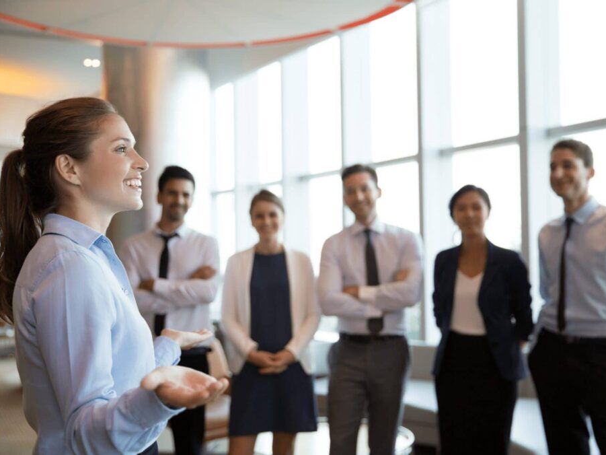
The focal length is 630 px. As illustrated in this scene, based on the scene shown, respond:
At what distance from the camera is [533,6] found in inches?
204

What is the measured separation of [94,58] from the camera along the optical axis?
493 centimetres

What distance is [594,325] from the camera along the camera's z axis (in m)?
3.14

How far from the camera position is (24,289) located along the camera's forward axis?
123cm

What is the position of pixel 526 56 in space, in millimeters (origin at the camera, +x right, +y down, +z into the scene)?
(1830, -1402, 5126)

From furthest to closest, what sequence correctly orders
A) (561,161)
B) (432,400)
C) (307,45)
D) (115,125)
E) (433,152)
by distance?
(307,45), (433,152), (432,400), (561,161), (115,125)

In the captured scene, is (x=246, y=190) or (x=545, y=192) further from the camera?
(x=246, y=190)

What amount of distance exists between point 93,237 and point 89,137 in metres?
0.22

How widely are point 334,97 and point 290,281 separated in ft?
14.8

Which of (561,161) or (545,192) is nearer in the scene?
(561,161)

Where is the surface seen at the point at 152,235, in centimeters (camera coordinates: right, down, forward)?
(-92, 5, 383)

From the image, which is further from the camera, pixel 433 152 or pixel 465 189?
pixel 433 152

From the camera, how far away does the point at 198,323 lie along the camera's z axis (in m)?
3.72

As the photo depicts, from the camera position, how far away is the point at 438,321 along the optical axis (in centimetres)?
355

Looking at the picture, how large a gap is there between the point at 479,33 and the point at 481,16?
16 centimetres

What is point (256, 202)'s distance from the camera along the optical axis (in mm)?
3808

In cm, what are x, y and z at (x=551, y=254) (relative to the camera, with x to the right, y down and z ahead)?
(135, 15, 338)

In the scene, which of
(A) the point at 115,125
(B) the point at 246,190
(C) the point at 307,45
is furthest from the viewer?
(B) the point at 246,190

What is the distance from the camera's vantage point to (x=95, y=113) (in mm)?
1439

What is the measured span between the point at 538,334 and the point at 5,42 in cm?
358

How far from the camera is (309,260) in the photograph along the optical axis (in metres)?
3.80

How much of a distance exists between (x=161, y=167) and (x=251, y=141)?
6.88ft

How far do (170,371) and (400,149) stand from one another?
5981mm
